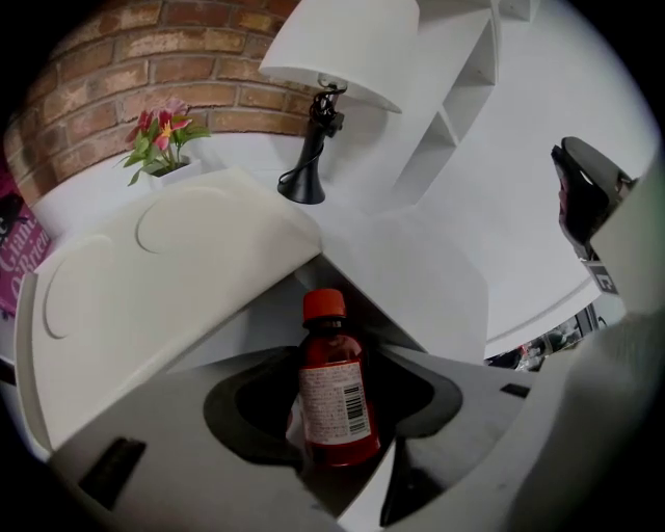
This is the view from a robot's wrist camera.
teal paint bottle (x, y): not in this picture
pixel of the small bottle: (333, 386)
